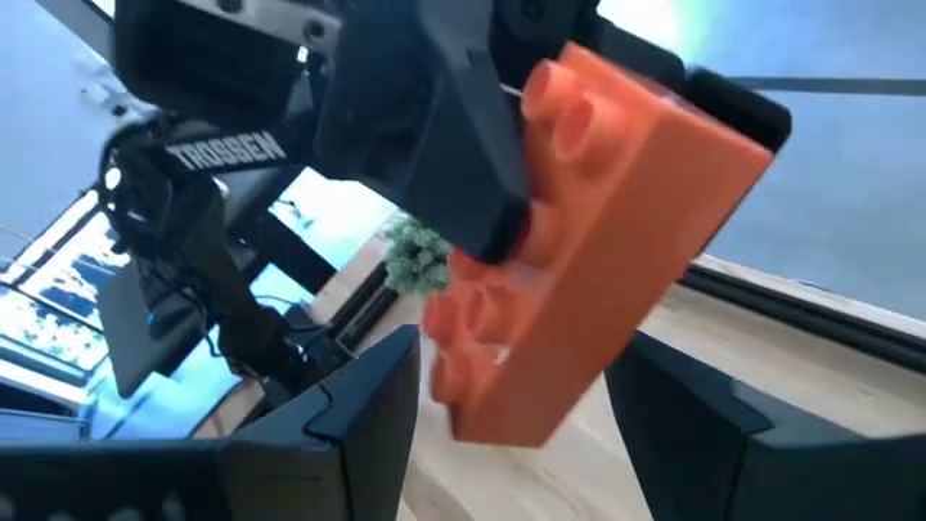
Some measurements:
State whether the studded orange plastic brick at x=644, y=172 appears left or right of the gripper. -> Right.
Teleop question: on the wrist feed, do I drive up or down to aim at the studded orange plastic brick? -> Up.
